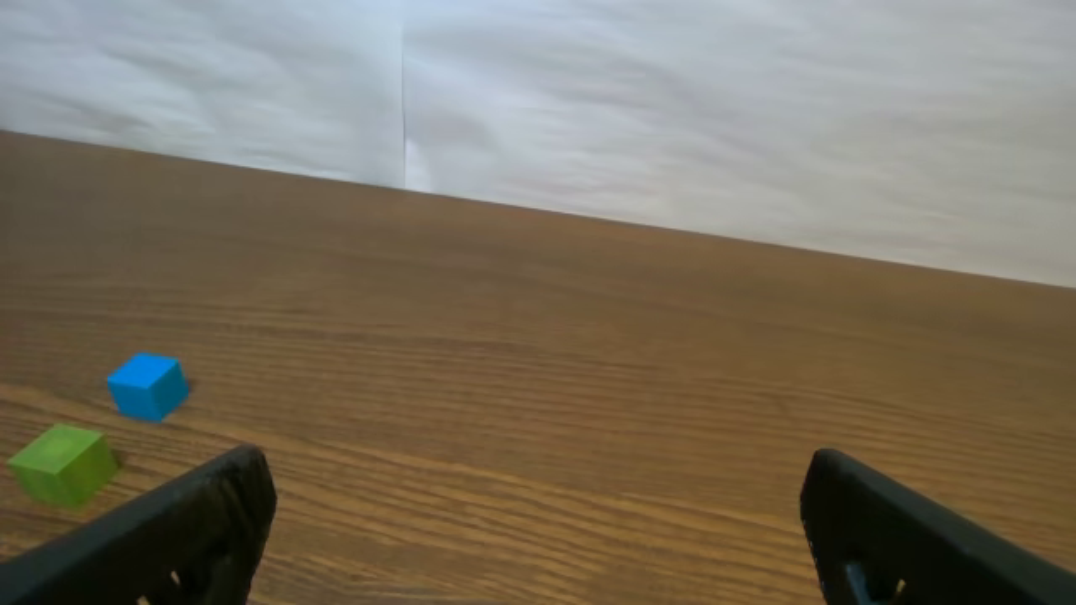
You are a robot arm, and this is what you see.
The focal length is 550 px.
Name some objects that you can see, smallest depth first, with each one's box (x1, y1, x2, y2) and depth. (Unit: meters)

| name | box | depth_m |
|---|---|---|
| green cube | [8, 425, 118, 508] | 0.259 |
| blue cube | [108, 353, 188, 422] | 0.310 |

